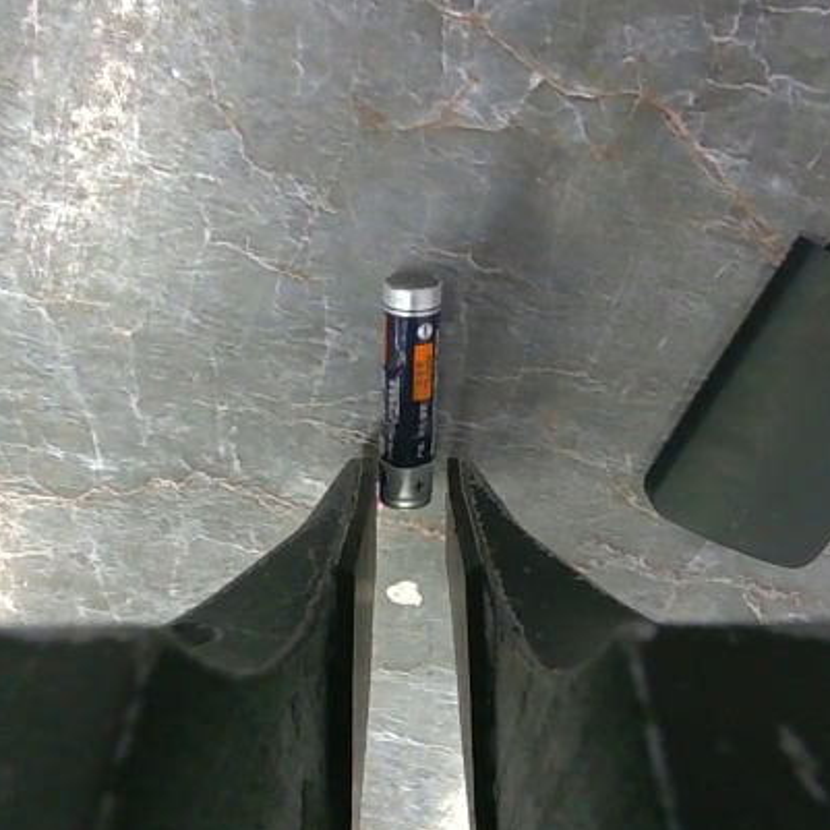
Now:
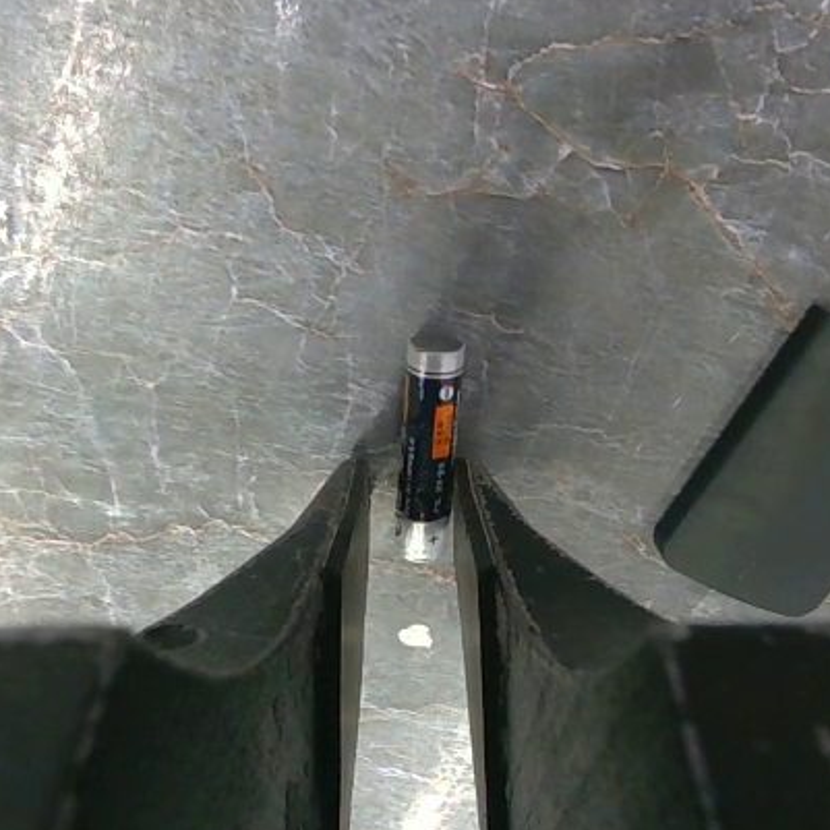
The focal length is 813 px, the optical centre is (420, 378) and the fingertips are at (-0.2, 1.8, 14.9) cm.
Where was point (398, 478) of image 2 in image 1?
[381, 425]
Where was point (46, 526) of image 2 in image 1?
[30, 481]
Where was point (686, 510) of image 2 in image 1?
[676, 456]
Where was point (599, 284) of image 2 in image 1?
[576, 219]
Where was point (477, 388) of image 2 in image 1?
[456, 331]
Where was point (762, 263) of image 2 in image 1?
[744, 194]
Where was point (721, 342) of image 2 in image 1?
[705, 278]
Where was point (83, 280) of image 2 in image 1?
[57, 225]
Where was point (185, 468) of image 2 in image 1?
[165, 419]
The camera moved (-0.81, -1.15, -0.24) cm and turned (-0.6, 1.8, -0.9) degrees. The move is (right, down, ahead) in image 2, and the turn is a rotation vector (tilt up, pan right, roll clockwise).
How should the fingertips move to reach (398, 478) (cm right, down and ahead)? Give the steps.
Match in image 1: (381, 425)
Lens distortion: small
Corrected for the turn = (381, 425) rotated by (0.6, -1.8, 0.9) degrees = (355, 416)
Disparity in y = 416 - 478 = -62 px
Pixels from centre = 416 - 378 = 38 px
Depth = (focal length * move down - pixels from centre * move ahead) / disparity = (813 * (-1.15) - 38 * (-0.24)) / (-62) = (-934.95 - (-9.12)) / (-62) = -925.83 / (-62) = 14.9 cm
Right of the camera = (x - centre x) * depth / focal length = (398 - 420) * 14.9 / 813 = -0.4 cm
Down from the camera = (y - centre y) * depth / focal length = (478 - 378) * 14.9 / 813 = 1.8 cm
From the fingertips = (right, down, depth) - fingertips = (-0.4, 1.8, 14.9) - (-0.2, 1.8, 14.9) = (-0.2, 0.0, 0.0) cm
Between the fingers? yes
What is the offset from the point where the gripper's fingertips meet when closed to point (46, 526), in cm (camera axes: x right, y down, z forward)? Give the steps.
Match in image 1: (30, 481)
Lens distortion: small
Corrected for the turn = (30, 481) rotated by (0.6, -1.8, 0.9) degrees = (-3, 467)
Disparity in y = 467 - 526 = -59 px
Pixels from centre = 467 - 378 = 89 px
Depth = (focal length * move down - pixels from centre * move ahead) / disparity = (813 * (-1.15) - 89 * (-0.24)) / (-59) = (-934.95 - (-21.36)) / (-59) = -913.59 / (-59) = 15.5 cm
Right of the camera = (x - centre x) * depth / focal length = (46 - 420) * 15.5 / 813 = -7.1 cm
Down from the camera = (y - centre y) * depth / focal length = (526 - 378) * 15.5 / 813 = 2.8 cm
From the fingertips = (right, down, depth) - fingertips = (-7.1, 2.8, 15.5) - (-0.2, 1.8, 14.9) = (-6.9, 1.0, 0.6) cm
Between the fingers? no
